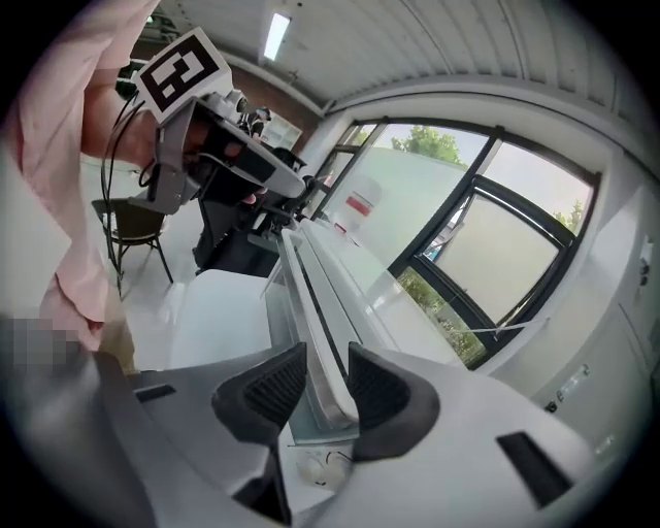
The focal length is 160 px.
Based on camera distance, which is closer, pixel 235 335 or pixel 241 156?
pixel 241 156

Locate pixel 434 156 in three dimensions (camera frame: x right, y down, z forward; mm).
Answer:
(1069, -1118, 1202)

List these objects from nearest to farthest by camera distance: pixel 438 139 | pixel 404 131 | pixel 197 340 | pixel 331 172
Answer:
pixel 197 340 < pixel 438 139 < pixel 404 131 < pixel 331 172

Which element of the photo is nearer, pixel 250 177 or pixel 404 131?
pixel 250 177

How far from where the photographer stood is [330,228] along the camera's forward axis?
45.23 inches

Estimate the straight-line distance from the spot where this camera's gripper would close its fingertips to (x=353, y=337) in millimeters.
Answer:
50

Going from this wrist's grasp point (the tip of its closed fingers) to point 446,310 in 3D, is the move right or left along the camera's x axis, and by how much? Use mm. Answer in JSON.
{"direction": "right", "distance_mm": 858}

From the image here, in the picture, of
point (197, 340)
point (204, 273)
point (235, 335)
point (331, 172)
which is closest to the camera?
point (197, 340)

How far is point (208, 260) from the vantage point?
724 mm

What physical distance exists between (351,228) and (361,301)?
1067 millimetres

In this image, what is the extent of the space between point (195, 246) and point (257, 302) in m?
1.354

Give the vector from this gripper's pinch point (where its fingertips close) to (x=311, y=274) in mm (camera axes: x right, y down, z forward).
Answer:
(-15, -42, 102)

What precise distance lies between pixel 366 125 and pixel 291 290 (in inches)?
130.93

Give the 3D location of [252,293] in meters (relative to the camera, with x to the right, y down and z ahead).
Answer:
(-0.225, 0.078, 0.431)

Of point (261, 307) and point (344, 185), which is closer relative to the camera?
point (261, 307)

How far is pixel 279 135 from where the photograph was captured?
106.68 inches

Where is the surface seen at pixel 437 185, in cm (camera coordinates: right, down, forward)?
(96.9, -72.8, 113.1)

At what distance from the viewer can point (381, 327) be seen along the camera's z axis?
145 millimetres

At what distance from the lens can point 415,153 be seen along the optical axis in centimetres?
138.1

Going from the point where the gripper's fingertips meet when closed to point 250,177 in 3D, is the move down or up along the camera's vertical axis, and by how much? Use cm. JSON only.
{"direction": "up", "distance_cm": 13.4}

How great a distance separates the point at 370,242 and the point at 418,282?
0.645 m

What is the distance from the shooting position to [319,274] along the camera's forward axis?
0.204 m

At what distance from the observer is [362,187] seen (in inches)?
40.96

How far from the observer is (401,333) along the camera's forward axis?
0.514ft

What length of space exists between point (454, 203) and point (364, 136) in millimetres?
2100

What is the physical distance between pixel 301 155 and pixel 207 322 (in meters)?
3.960

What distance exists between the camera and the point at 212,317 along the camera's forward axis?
0.996ft
